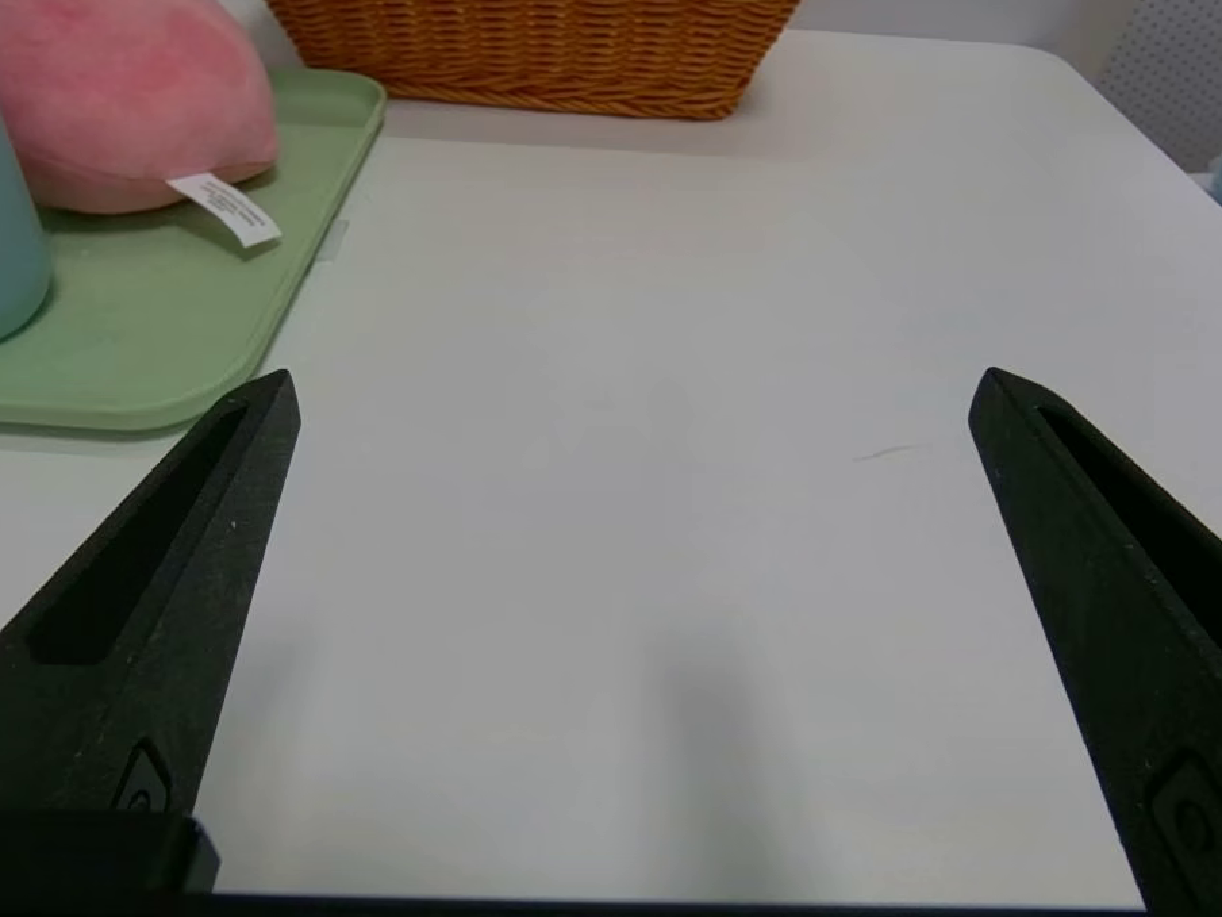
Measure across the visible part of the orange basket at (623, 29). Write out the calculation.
Actual size: about 23.9 cm
Edge pixels: (287, 31), (780, 31)
Apparent size = 780 - 287 = 493 px
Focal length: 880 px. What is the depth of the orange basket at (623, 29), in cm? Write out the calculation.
Depth = focal length * actual size / apparent size = 880 * 23.9 / 493 = 42.7 cm
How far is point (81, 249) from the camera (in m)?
0.333
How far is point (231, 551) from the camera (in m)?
0.095
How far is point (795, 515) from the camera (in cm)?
24.9
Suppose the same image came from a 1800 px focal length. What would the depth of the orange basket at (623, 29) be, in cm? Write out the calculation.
Depth = focal length * actual size / apparent size = 1800 * 23.9 / 493 = 87.3 cm
